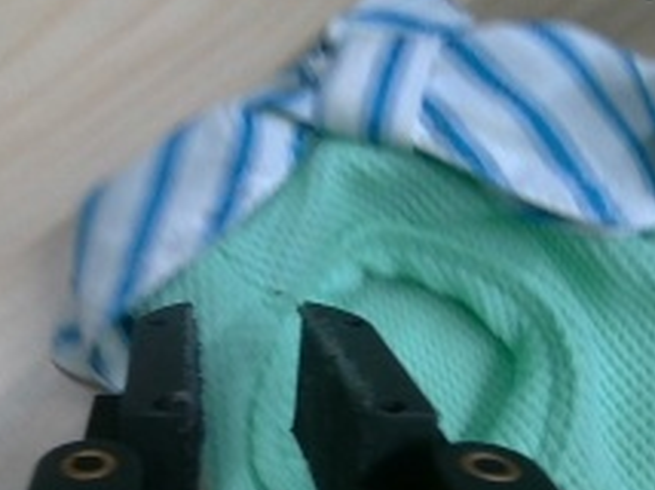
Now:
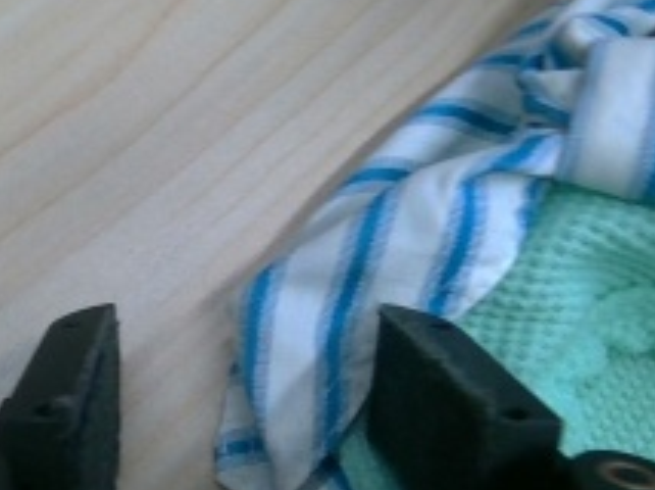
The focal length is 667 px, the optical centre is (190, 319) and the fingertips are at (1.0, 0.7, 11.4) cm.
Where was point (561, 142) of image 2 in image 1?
[315, 98]
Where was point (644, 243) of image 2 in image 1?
[376, 176]
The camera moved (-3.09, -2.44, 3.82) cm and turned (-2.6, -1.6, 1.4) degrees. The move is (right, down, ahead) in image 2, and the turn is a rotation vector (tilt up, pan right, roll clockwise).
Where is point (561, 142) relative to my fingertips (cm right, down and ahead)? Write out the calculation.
In image 1: (315, 98)
Lens distortion: small
Without the rotation = (315, 98) rotated by (2.6, 1.6, -1.4) degrees = (331, 59)
Shift in x = 331 - 561 = -230 px
Pixels from centre = 331 - 190 = 141 px
Depth = (focal length × move right - pixels from centre × move ahead) / shift = (667 × (-3.09) - 141 × 3.82) / (-230) = (-2061.03 - 538.62) / (-230) = -2599.65 / (-230) = 11.3 cm
Right of the camera = (x - centre x) × depth / focal length = (561 - 190) × 11.3 / 667 = 6.3 cm
Down from the camera = (y - centre y) × depth / focal length = (142 - 319) × 11.3 / 667 = -3.0 cm
Offset = (right, down, depth) - fingertips = (6.3, -3.0, 11.3) - (1.0, 0.7, 11.4) = (5.3, -3.7, -0.1) cm
Would the fingertips close on that exact spot? no
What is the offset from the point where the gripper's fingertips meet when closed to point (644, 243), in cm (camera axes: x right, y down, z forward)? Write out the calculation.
In image 1: (376, 176)
Lens distortion: small
Without the rotation = (376, 176) rotated by (2.6, 1.6, -1.4) degrees = (394, 138)
Shift in x = 394 - 644 = -250 px
Pixels from centre = 394 - 190 = 204 px
Depth = (focal length × move right - pixels from centre × move ahead) / shift = (667 × (-3.09) - 204 × 3.82) / (-250) = (-2061.03 - 779.28) / (-250) = -2840.31 / (-250) = 11.4 cm
Right of the camera = (x - centre x) × depth / focal length = (644 - 190) × 11.4 / 667 = 7.8 cm
Down from the camera = (y - centre y) × depth / focal length = (243 - 319) × 11.4 / 667 = -1.3 cm
Offset = (right, down, depth) - fingertips = (7.8, -1.3, 11.4) - (1.0, 0.7, 11.4) = (6.8, -2.0, 0.0) cm
Would the fingertips close on that exact spot? no
